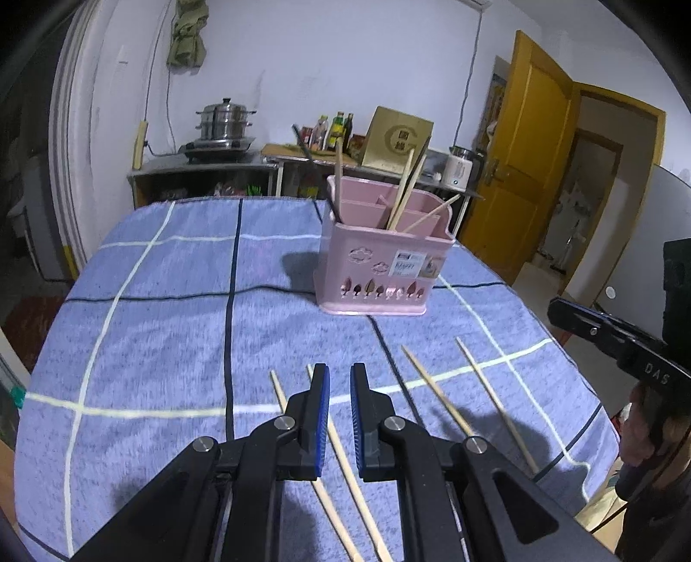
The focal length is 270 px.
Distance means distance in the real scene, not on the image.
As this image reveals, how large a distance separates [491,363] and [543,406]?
0.317ft

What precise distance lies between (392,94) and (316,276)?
5.097ft

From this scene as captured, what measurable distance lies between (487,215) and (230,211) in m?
1.551

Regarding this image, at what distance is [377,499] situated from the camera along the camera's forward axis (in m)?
0.158

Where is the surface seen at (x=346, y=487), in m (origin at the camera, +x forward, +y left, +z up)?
(0.163, -0.003, -0.138)

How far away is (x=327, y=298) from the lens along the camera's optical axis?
12.29 inches

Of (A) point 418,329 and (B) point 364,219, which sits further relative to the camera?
(A) point 418,329

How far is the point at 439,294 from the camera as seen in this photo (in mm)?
392

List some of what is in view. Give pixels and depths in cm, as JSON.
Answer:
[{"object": "pink basket", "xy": [380, 260], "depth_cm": 28.3}]

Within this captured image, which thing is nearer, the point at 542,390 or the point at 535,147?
the point at 542,390

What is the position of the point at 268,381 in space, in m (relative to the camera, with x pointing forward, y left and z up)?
(0.225, 0.066, -0.071)

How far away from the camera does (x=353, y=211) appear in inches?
11.27

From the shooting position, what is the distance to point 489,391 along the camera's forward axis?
0.256 metres

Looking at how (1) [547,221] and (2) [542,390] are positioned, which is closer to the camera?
(2) [542,390]

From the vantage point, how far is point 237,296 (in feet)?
0.974

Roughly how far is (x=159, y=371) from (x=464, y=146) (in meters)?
2.030

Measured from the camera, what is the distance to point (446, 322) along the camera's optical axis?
337 mm

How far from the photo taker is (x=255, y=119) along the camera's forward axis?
1.208 metres
